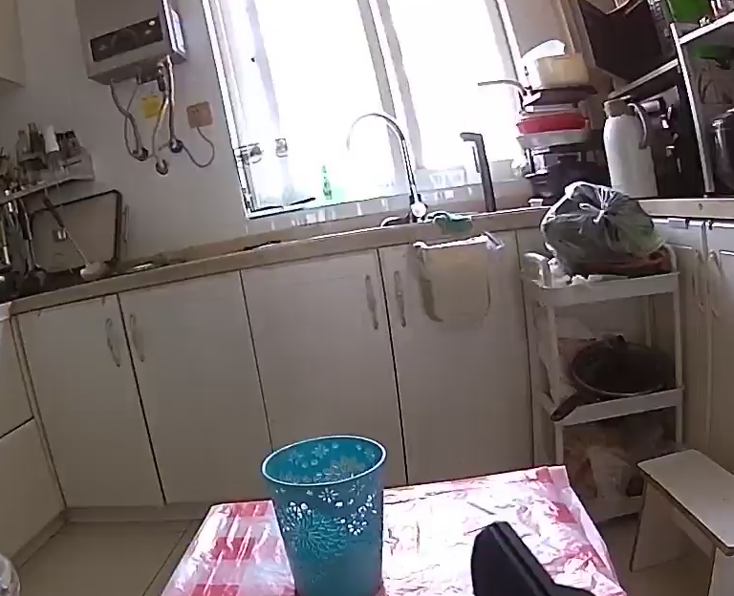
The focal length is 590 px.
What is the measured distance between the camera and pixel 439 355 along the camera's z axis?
156.9cm

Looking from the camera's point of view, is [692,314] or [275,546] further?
[692,314]

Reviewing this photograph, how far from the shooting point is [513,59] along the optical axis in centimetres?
203.8

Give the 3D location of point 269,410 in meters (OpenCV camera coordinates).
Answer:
(-0.268, 0.313, 1.606)

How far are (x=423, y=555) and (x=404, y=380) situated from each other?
0.922 metres

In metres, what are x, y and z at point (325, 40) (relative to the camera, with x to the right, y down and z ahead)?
(-0.115, -0.976, 2.080)

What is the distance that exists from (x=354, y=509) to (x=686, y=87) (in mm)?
1414

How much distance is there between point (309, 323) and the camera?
1.570 m

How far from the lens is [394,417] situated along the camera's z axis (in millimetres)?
1598

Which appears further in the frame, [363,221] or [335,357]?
[363,221]

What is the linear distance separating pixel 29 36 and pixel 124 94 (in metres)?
0.558

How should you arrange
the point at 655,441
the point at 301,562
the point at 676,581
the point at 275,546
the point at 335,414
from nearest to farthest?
the point at 301,562
the point at 275,546
the point at 676,581
the point at 655,441
the point at 335,414

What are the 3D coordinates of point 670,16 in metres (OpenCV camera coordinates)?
(0.866, -0.771, 1.320)

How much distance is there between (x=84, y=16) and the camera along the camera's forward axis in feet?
5.950

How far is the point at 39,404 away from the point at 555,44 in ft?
6.713

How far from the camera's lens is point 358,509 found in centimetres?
56.3

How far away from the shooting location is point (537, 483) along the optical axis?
2.605ft

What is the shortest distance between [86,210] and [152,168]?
0.300 m

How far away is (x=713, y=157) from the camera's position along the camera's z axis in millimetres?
1333

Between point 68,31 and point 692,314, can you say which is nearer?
point 692,314

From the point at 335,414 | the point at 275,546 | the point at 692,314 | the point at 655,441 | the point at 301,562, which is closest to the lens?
the point at 301,562

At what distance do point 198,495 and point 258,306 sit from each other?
61.8cm

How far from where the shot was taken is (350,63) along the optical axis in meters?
2.084
